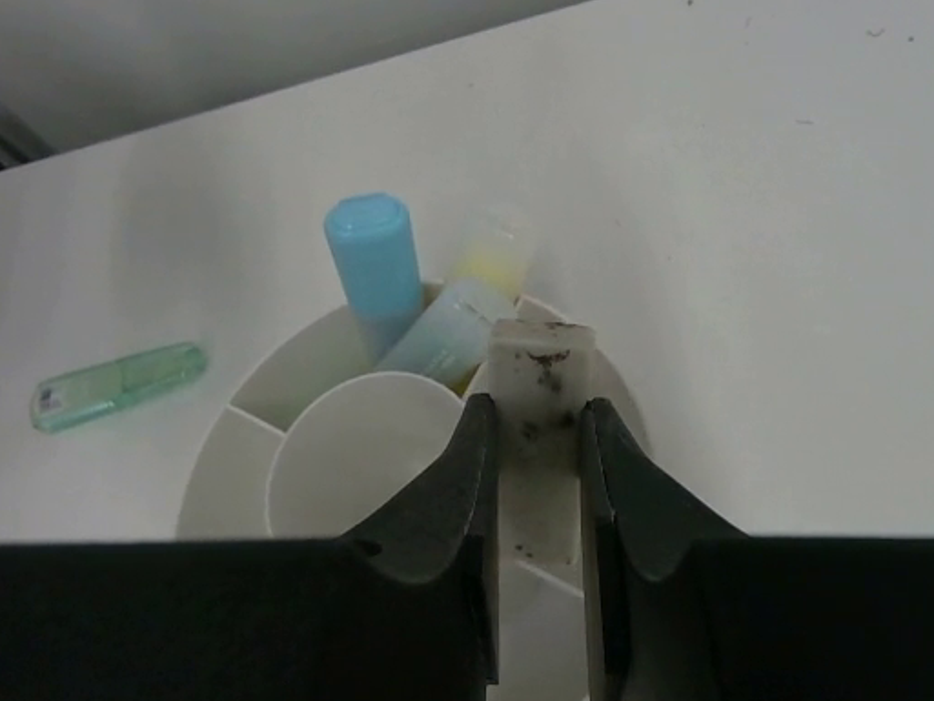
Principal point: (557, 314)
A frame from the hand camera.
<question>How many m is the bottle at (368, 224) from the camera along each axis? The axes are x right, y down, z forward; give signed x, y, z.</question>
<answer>[-0.052, -0.025, 0.198]</answer>
